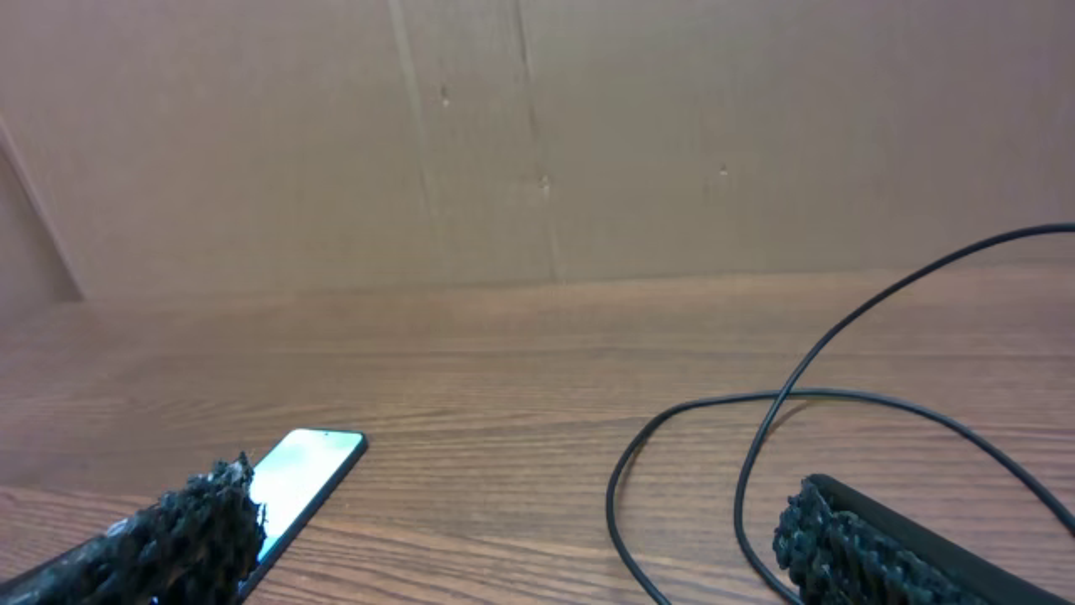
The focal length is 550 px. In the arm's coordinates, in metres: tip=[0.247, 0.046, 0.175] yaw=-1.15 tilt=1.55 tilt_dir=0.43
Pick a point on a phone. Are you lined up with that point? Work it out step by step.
Phone: pixel (299, 471)
Spot straight below the gripper: below the picture
Error right in the picture ~ -0.202 m
Error up in the picture ~ 0.232 m
Picture right, in the arm's axes = (cos(yaw), sin(yaw)) = (cos(-1.15), sin(-1.15)) = (0.408, -0.913)
Picture up, in the arm's axes = (-sin(yaw), cos(yaw)) = (0.913, 0.408)
Move = error right * picture right + error up * picture up = -0.202 * (0.408, -0.913) + 0.232 * (0.913, 0.408) = (0.129, 0.279) m
New position = tip + move = (0.247, 0.046) + (0.129, 0.279) = (0.376, 0.325) m
Distance to move = sqrt(0.129**2 + 0.279**2) = 0.307 m
Lined up (within 0.02 m)? 0.307 >= 0.02, so no
